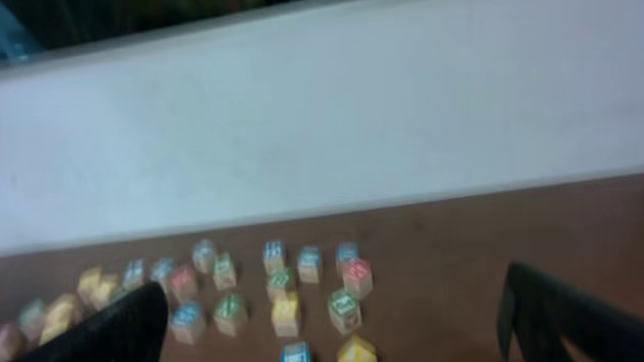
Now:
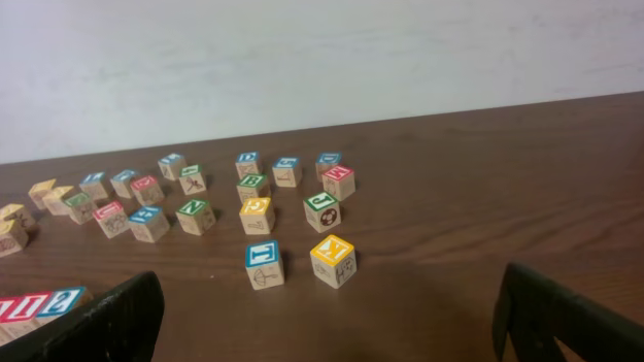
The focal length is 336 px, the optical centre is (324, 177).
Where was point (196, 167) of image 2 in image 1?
[227, 262]
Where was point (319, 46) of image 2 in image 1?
[335, 146]
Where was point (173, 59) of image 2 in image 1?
[206, 159]
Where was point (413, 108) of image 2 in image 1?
[422, 194]
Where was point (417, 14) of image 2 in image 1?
[421, 117]
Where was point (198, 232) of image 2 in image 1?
[233, 333]
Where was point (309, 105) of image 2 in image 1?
[327, 194]
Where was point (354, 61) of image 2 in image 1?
[367, 156]
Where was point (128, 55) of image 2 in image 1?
[166, 157]
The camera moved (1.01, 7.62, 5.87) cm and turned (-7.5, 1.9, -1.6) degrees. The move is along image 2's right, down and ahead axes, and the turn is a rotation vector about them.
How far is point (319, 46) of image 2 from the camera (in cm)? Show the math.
Same point in image 1: (335, 146)
Lens distortion: small
With the camera's turn undone = (335, 146) rotated by (7.5, -1.9, 1.6) degrees = (325, 101)
Disparity in y = 101 - 46 = 55 px
Pixels from centre = 101 - 177 = -76 px
Depth = (focal length · move down - pixels from centre · move ahead) / disparity = (336 · 7.62 - (-76) · 5.87) / 55 = (2560.32 - (-446.12)) / 55 = 3006.44 / 55 = 54.7 cm
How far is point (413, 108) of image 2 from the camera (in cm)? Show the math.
Same point in image 1: (422, 194)
Lens distortion: small
With the camera's turn undone = (422, 194) rotated by (7.5, -1.9, 1.6) degrees = (410, 153)
Disparity in y = 153 - 108 = 45 px
Pixels from centre = 153 - 177 = -24 px
Depth = (focal length · move down - pixels from centre · move ahead) / disparity = (336 · 7.62 - (-24) · 5.87) / 45 = (2560.32 - (-140.88)) / 45 = 2701.2 / 45 = 60.0 cm
